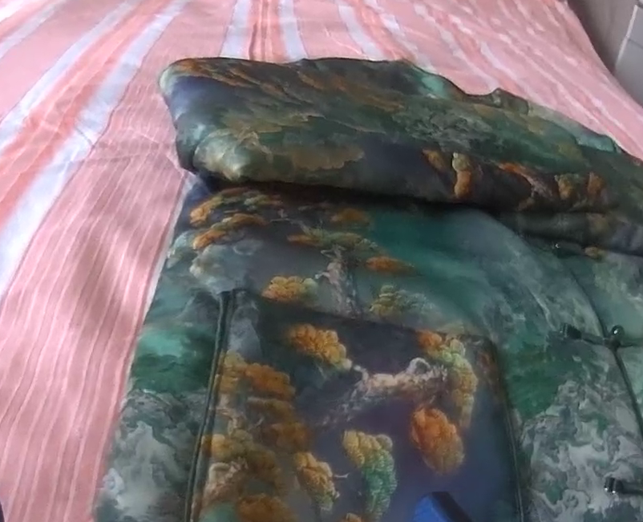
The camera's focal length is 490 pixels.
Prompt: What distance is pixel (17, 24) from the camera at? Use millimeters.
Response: 606

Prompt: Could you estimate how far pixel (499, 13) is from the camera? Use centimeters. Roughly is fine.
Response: 134

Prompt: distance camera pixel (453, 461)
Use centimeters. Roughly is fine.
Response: 19

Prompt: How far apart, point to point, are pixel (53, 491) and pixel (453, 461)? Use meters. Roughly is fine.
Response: 0.17

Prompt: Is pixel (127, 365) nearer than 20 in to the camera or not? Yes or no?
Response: Yes

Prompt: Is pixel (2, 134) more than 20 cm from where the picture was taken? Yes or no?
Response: Yes

